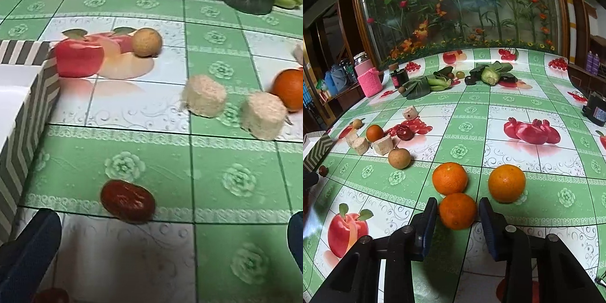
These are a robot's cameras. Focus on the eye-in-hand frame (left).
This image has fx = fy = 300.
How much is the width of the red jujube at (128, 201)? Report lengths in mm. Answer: 19 mm.
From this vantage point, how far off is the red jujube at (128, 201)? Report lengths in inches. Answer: 5.4 in.
